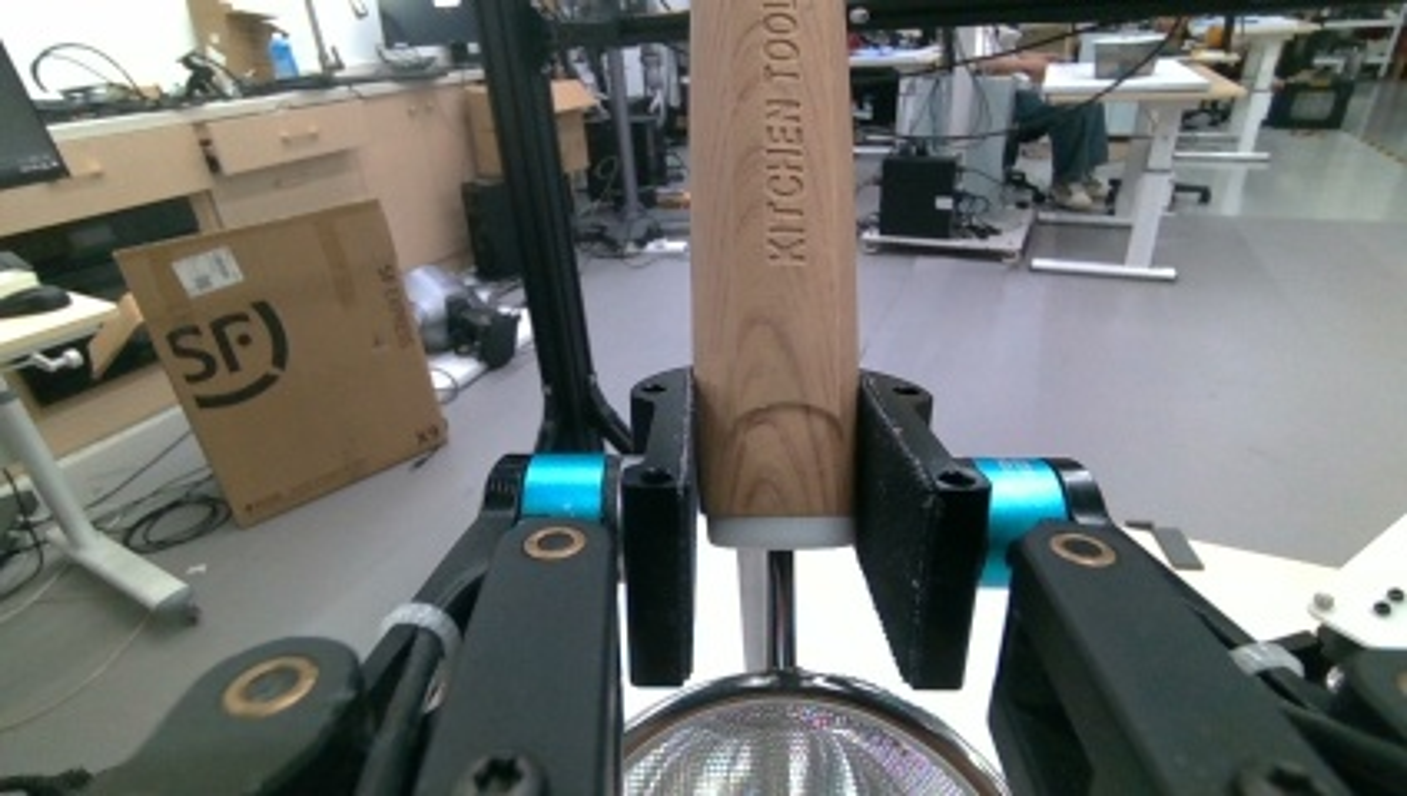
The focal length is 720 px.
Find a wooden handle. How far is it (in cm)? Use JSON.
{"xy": [768, 67], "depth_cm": 10.0}
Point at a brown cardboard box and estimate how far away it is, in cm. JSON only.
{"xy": [270, 300], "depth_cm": 152.3}
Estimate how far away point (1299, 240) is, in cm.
294.9
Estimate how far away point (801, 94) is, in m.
0.101
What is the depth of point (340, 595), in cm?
142.3
